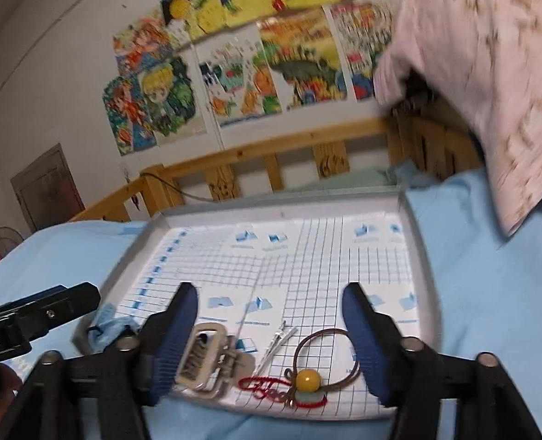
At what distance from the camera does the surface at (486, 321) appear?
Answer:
0.151 metres.
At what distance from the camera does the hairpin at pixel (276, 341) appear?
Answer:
0.221 metres.
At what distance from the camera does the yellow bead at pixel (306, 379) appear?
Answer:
0.167 metres.
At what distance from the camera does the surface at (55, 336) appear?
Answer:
0.269 metres.
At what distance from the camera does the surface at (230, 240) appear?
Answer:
0.353 metres.
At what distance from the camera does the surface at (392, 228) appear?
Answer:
0.295 metres.
